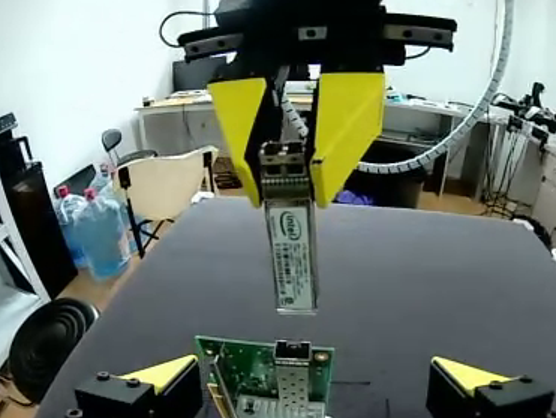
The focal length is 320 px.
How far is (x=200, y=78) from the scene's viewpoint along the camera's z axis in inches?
112.90

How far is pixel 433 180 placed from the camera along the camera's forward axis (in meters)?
2.45

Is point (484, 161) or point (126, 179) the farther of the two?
point (484, 161)

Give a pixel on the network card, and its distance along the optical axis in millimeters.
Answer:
(270, 394), 149 millimeters

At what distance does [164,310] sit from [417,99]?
2491 mm

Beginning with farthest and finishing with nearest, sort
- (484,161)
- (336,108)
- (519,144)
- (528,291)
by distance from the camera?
(484,161)
(519,144)
(528,291)
(336,108)

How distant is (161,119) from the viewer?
2.85m

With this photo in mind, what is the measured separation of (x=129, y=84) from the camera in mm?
2412

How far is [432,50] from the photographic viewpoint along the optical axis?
2258 mm

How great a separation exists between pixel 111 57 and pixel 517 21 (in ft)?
11.29

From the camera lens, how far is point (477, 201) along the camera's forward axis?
2342mm

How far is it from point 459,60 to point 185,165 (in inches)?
94.98

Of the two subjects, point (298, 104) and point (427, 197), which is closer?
point (298, 104)

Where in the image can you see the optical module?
[294,256]

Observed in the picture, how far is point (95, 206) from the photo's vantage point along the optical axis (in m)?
1.50

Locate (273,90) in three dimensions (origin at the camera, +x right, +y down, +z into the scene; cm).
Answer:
(-0.3, -5.5, 14.0)

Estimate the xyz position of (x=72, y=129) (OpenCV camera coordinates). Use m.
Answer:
(-1.502, -0.617, 1.899)

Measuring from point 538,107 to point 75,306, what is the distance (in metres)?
2.55

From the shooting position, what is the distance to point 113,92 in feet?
7.34
